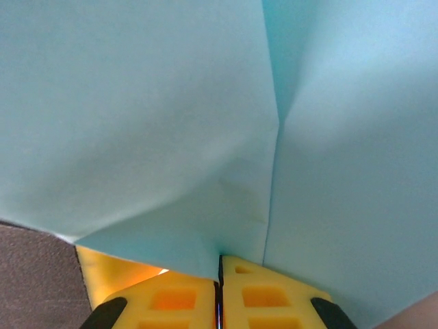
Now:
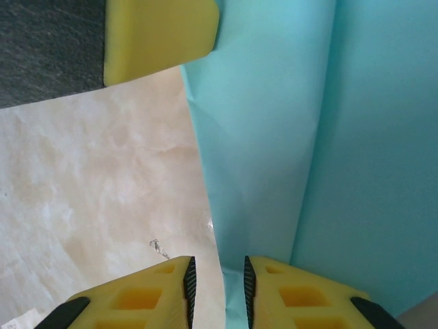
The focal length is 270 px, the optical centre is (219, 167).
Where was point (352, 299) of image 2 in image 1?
on the gripper
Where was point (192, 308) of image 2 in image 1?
on the gripper
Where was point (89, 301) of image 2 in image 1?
on the gripper
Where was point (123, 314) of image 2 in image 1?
on the gripper
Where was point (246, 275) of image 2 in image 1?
on the gripper
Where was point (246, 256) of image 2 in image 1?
on the gripper
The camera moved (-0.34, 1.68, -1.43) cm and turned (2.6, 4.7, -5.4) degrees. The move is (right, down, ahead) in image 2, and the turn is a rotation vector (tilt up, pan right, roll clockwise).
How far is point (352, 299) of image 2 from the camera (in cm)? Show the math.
In image 1: it moves with the camera, so can't triangulate
Depth by eye ≈ 6.2 cm
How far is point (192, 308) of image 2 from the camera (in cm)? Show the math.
In image 1: it moves with the camera, so can't triangulate
Depth by eye ≈ 9.2 cm
